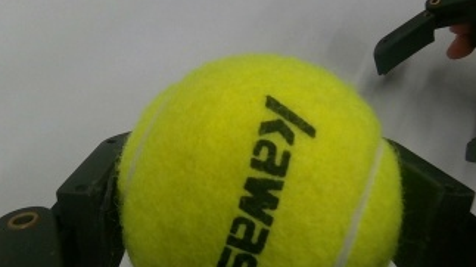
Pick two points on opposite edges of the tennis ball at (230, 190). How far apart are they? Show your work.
Real size ~ 4.8 cm
Endpoints: (120, 190), (400, 190)
Size in pixels = 400 - 120 = 280 px
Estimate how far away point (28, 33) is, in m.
0.19
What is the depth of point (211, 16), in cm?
23.1
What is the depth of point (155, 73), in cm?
20.0
